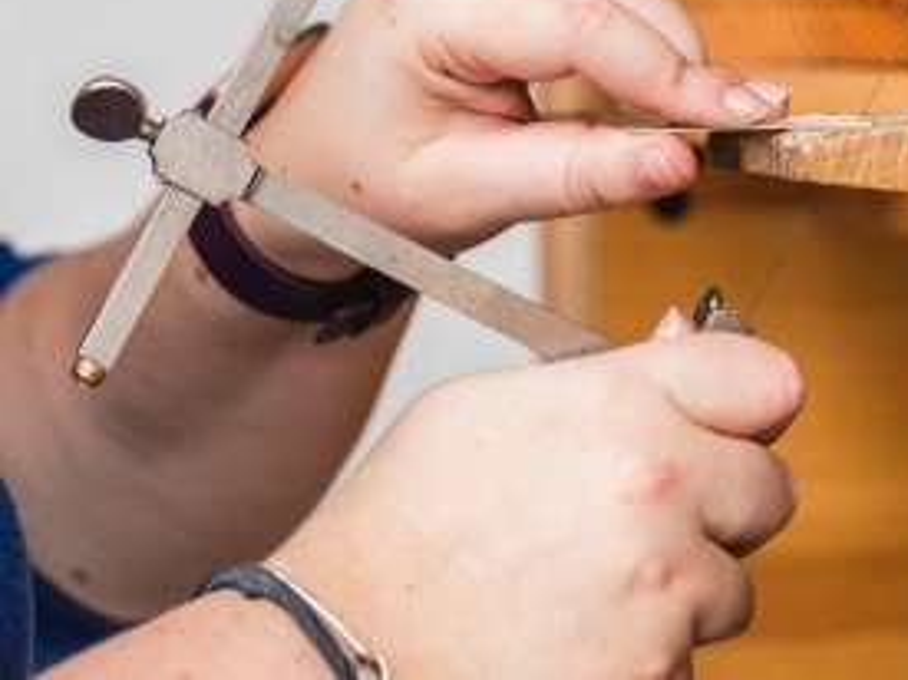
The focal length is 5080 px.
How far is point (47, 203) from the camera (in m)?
1.90
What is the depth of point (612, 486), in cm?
111.7
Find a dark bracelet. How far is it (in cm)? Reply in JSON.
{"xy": [285, 285], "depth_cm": 135.4}
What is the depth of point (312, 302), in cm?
136.0
